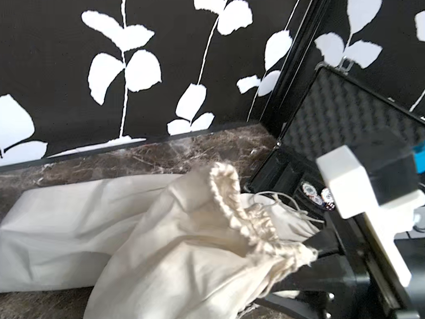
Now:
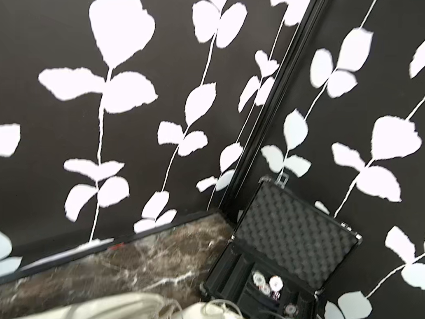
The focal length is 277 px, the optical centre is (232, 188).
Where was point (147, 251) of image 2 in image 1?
[183, 152]
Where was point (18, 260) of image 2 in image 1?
[43, 146]
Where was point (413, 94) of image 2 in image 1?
out of view
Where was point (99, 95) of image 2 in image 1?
out of view
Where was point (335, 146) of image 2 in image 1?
[419, 16]
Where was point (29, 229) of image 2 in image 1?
[51, 110]
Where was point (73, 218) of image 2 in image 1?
[99, 99]
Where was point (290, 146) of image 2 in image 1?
[355, 29]
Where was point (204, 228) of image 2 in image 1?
[245, 137]
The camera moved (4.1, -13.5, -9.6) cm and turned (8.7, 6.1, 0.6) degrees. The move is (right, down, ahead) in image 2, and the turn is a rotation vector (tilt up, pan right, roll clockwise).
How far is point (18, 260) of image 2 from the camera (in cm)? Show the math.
Match in image 1: (43, 146)
Lens distortion: small, but non-square pixels can throw off triangulation
Estimated depth ≈ 57.8 cm
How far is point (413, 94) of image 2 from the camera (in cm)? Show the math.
Match in image 1: out of view, so can't triangulate
Estimated depth ≈ 60.9 cm
